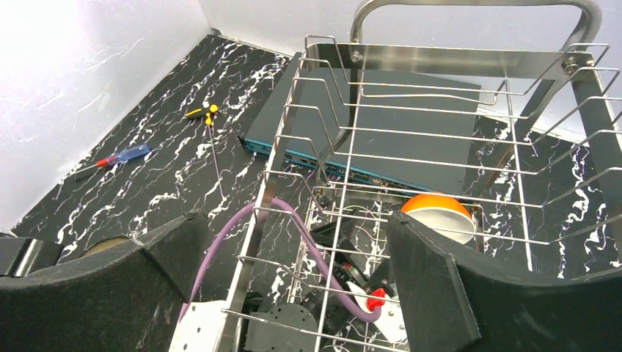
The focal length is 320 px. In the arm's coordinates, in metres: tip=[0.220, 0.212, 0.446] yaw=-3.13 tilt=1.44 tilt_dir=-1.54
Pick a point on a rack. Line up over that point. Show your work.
Rack: at (564, 67)
Where the gripper would land: (333, 313)
Error right in the image ≈ 0.221 m
Error up in the image ≈ 0.158 m
Image right, in the arm's axes = (cos(yaw), sin(yaw)) = (cos(-3.13), sin(-3.13)) = (-1.000, -0.012)
Image up, in the arm's axes = (-sin(yaw), cos(yaw)) = (0.012, -1.000)
Move = error right × image right + error up × image up = 0.221 × (-1.000, -0.012) + 0.158 × (0.012, -1.000) = (-0.219, -0.161) m
Goal = tip + move = (0.220, 0.212) + (-0.219, -0.161) = (0.001, 0.051) m
Length of the move = √((-0.219)² + (-0.161)²) = 0.272 m
Lined up before the move (within 0.02 m)? 0.272 ≥ 0.02, so no
